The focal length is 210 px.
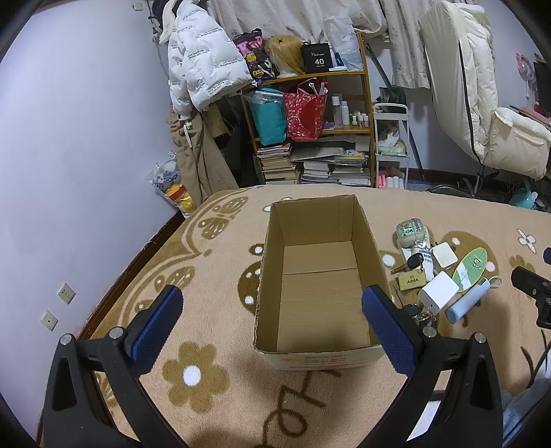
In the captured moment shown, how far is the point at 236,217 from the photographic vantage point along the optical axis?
1.808 feet

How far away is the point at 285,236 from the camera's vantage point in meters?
0.399

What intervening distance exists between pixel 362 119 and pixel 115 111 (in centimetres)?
139.6

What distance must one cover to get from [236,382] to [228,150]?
1.273 meters

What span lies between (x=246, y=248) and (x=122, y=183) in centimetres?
99.5

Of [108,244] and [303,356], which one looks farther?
[108,244]

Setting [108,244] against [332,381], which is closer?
[332,381]

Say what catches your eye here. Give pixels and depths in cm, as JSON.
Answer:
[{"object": "empty cardboard box", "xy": [319, 279], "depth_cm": 35.0}]

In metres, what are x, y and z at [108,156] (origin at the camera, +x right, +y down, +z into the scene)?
(-0.905, -0.379, 0.869)

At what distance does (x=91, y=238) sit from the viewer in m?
0.817

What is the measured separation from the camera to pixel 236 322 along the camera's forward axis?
12.46 inches

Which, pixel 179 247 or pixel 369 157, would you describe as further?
pixel 369 157

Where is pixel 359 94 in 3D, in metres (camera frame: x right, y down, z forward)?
(0.509, -0.763, 1.000)

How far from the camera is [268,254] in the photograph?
28.7 centimetres

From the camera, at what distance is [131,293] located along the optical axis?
1.351 ft

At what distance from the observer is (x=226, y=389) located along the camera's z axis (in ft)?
0.751

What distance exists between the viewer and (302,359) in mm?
184

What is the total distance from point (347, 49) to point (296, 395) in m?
1.244
